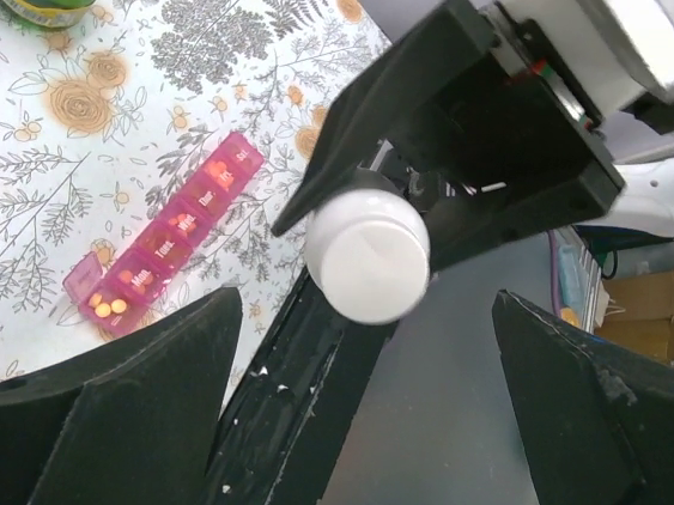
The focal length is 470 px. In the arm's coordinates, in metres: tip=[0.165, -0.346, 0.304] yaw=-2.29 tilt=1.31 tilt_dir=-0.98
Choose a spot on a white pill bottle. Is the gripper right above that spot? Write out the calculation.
White pill bottle: at (365, 254)
Spot straight below the gripper: (109, 356)
Offset right in the image ≈ 0.005 m
Offset up in the image ≈ 0.018 m
Image right, in the arm's axes = (cos(yaw), sin(yaw)) = (cos(-2.29), sin(-2.29)) = (-0.659, -0.752)
Image up, in the arm's axes = (-sin(yaw), cos(yaw)) = (0.752, -0.659)
Move = offset right · image right + offset up · image up = 0.005 · (-0.659, -0.752) + 0.018 · (0.752, -0.659) = (0.010, -0.016) m
New position = tip + move = (0.165, -0.346) + (0.010, -0.016) = (0.175, -0.362) m
Length of the move = √(0.010² + (-0.016)²) = 0.019 m
Lined up (within 0.02 m)? 0.019 < 0.02, so yes
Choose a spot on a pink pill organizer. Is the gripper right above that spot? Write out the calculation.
Pink pill organizer: at (115, 298)
Spot straight below the gripper: (109, 356)
Offset right in the image ≈ -0.006 m
Offset up in the image ≈ 0.040 m
Image right, in the arm's axes = (cos(yaw), sin(yaw)) = (cos(-2.29), sin(-2.29)) = (-0.659, -0.752)
Image up, in the arm's axes = (-sin(yaw), cos(yaw)) = (0.752, -0.659)
Move = offset right · image right + offset up · image up = -0.006 · (-0.659, -0.752) + 0.040 · (0.752, -0.659) = (0.034, -0.022) m
New position = tip + move = (0.165, -0.346) + (0.034, -0.022) = (0.199, -0.368) m
Length of the move = √(0.034² + (-0.022)²) = 0.040 m
Lined up (within 0.02 m)? 0.040 ≥ 0.02, so no
